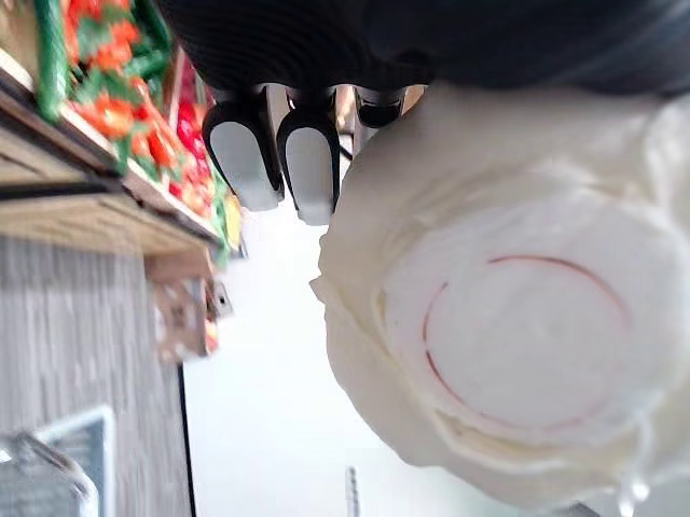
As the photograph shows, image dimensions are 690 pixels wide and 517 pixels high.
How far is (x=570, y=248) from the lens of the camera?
0.185 feet

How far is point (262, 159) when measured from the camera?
10.1cm

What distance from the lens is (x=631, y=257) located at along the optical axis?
5.4cm

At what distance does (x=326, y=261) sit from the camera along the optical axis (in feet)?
0.280

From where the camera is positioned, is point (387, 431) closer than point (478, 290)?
No

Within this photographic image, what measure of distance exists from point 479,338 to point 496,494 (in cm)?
3.9

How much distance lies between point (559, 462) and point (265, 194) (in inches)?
4.23

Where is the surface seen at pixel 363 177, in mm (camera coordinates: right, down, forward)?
(2, -22, 77)

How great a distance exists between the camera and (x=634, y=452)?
0.065 metres

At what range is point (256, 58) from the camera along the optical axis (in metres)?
0.073

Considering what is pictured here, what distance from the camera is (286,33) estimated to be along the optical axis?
65 millimetres

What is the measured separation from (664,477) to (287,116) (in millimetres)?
125

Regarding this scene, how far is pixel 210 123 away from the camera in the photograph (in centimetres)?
9.0

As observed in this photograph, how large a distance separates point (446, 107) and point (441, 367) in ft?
0.174

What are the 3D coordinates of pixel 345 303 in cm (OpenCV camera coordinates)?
(-0.2, 0.9, 8.0)

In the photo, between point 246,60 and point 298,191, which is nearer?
point 246,60

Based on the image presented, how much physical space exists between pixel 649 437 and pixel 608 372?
1.7cm

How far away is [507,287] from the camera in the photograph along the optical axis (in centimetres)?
6.1

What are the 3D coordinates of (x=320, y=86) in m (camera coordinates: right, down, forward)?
(-0.008, -0.044, 0.079)

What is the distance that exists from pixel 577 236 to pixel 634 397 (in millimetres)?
32
